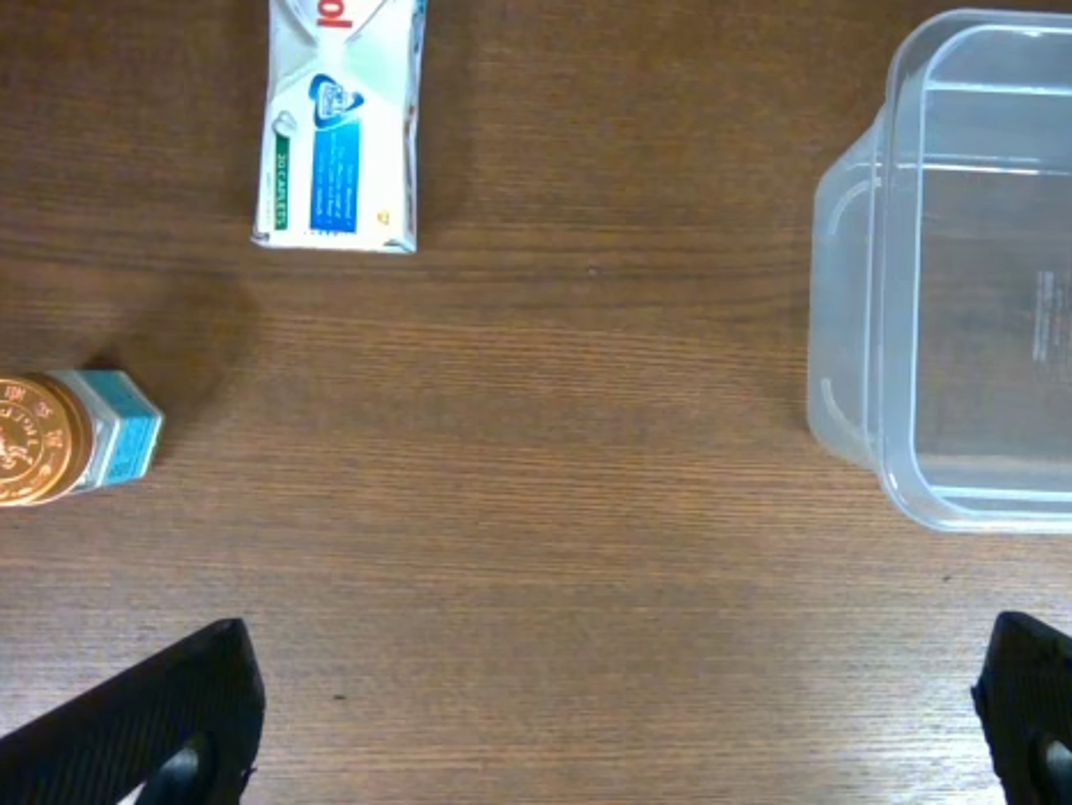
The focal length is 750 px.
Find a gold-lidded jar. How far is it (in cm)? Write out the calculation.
Location: (40, 433)
Endpoints: (42, 374), (56, 497)
Span in the image = √((56 − 42)² + (497 − 374)²) = 124 px
Actual span ≈ 3.7 cm
Distance = focal length × actual span ÷ span in the image = 750 × 3.7 ÷ 124 = 22.4 cm
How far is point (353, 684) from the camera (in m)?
0.275
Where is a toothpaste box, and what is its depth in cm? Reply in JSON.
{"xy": [339, 104], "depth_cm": 24.0}
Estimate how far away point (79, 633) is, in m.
0.267
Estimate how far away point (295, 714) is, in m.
0.273
